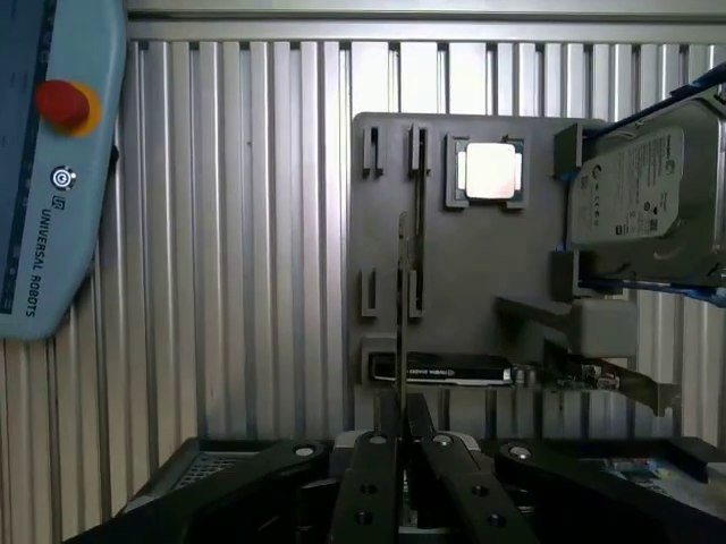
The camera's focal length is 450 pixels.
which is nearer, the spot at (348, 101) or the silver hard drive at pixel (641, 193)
silver hard drive at pixel (641, 193)
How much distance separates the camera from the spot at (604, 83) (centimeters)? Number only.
36.5
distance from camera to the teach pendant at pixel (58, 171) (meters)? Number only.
0.314
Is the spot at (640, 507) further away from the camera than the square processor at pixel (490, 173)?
no
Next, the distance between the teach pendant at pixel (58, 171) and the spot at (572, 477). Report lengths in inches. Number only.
14.2
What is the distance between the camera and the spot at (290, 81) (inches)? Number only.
14.2
